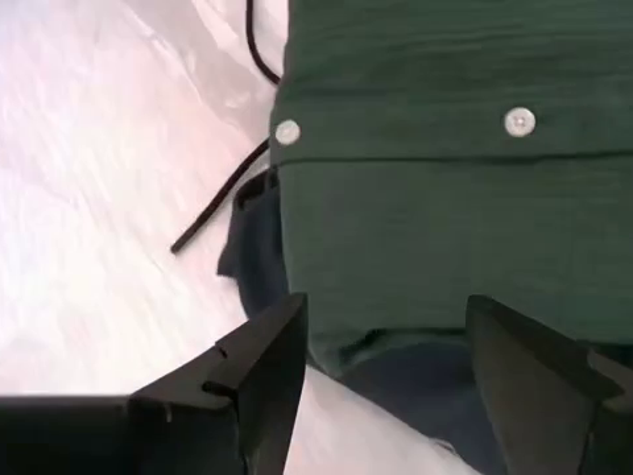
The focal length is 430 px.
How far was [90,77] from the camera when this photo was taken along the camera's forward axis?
336 millimetres

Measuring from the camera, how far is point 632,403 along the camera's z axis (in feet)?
0.176

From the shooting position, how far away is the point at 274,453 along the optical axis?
0.264 feet

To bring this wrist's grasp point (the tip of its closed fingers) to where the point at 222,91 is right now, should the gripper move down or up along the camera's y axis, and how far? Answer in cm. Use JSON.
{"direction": "up", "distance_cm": 12.5}

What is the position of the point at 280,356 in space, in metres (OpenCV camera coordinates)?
(-0.007, 0.022, 0.080)

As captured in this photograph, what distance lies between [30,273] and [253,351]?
0.894 feet

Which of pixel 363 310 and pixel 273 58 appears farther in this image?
pixel 273 58

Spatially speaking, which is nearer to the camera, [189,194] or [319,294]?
[319,294]

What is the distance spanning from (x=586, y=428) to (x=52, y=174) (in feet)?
1.128

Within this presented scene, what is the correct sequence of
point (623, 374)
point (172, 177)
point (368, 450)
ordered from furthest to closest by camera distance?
point (172, 177) → point (368, 450) → point (623, 374)

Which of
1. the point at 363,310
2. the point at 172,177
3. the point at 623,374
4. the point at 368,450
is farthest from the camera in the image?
the point at 172,177

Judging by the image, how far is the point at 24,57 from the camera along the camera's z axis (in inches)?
13.89

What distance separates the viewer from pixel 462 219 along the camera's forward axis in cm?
15.0

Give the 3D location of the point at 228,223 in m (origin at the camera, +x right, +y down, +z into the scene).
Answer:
(-0.055, -0.009, 0.275)

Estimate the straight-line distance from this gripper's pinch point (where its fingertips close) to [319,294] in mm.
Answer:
52

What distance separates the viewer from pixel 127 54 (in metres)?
0.339

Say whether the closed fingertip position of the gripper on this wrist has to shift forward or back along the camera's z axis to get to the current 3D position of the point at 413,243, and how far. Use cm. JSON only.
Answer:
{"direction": "forward", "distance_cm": 4.4}

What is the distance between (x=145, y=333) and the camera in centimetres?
25.7

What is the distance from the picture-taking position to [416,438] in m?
0.213

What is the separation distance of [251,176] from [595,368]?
0.246 meters

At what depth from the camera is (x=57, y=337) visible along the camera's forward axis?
10.44 inches

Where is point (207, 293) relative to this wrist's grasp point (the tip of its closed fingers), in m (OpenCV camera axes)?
(-0.083, 0.015, 0.152)

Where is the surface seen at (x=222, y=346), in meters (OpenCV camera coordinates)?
(-0.016, 0.019, 0.076)

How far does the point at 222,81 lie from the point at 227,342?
280 millimetres

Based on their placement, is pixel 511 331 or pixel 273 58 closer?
pixel 511 331

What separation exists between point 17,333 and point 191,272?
0.112 meters

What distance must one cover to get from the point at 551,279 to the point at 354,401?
0.125 metres
